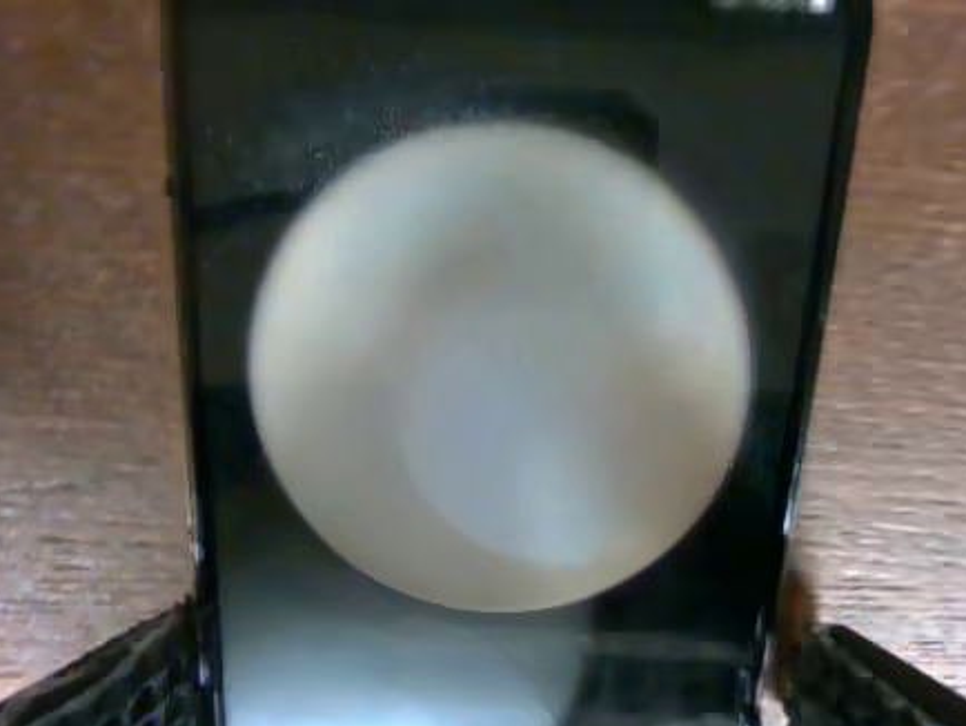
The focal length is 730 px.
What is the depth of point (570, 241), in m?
0.084
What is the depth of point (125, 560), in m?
0.095
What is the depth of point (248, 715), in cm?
10.0
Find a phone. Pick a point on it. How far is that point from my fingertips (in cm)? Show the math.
Where the fingertips would meet: pixel (510, 658), depth ≈ 9.5 cm
Phone: pixel (390, 698), depth ≈ 9.9 cm
Forward = object depth - fingertip depth = 9.9 - 9.5 = 0.4 cm
Right of the fingertips ≈ -1.6 cm
Down from the fingertips ≈ 0.7 cm
Total distance = √(forward² + right² + down²) = √(0.4² + (-1.6)² + 0.7²) = 1.8 cm
